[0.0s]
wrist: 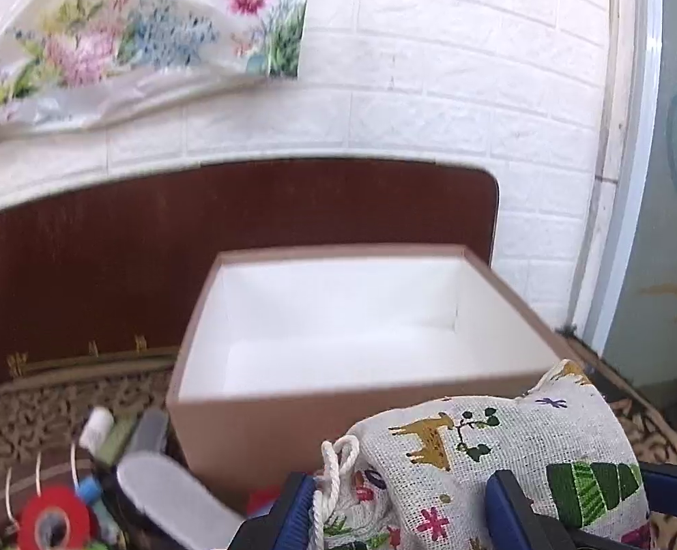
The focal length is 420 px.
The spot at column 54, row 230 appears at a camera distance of 43 cm.
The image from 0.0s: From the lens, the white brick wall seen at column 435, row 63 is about 48 cm away.
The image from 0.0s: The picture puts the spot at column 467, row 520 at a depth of 9 cm.
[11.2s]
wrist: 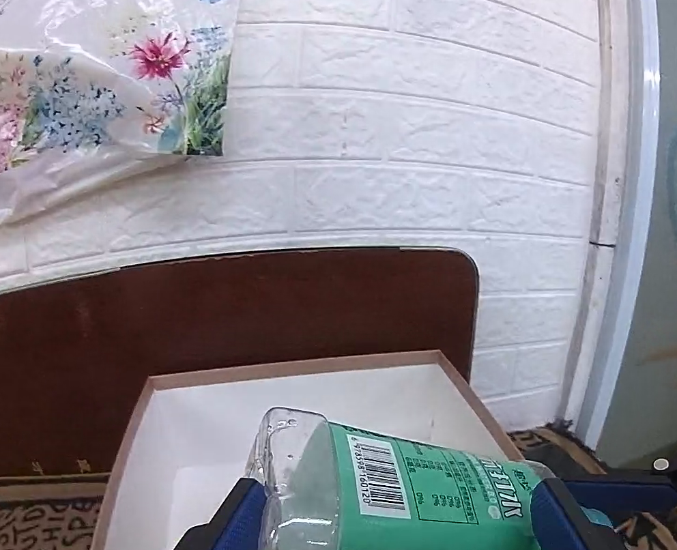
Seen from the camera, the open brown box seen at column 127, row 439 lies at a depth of 29 cm.
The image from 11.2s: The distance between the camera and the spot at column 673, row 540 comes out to 25 cm.
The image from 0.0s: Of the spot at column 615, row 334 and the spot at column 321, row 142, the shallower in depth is the spot at column 321, row 142.
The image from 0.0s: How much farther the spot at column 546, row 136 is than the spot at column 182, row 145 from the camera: 8 cm.
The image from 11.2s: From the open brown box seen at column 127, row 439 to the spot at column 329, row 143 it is 32 cm.
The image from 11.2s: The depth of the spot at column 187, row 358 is 39 cm.
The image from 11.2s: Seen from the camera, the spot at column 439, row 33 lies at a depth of 40 cm.
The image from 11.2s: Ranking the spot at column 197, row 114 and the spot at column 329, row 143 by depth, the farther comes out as the spot at column 329, row 143.
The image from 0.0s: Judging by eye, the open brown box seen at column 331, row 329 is 51 cm from the camera.
